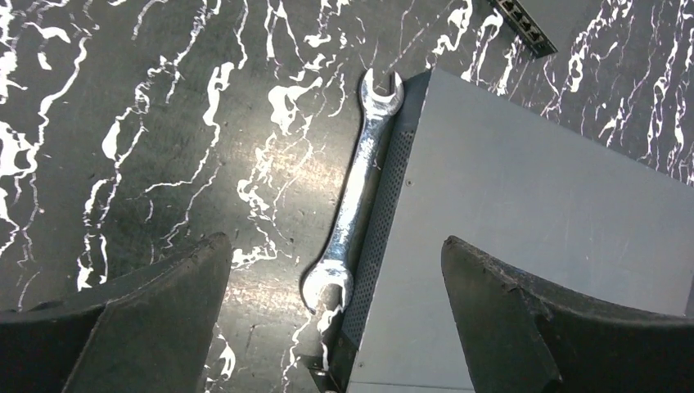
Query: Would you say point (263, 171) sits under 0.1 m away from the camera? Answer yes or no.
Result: no
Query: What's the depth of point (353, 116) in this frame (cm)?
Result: 32 cm
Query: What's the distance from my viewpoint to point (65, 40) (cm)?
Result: 24 cm
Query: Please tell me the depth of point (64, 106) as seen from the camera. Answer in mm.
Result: 241 mm
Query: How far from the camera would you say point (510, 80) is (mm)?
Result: 373 mm
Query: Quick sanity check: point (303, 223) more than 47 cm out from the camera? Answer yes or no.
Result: no
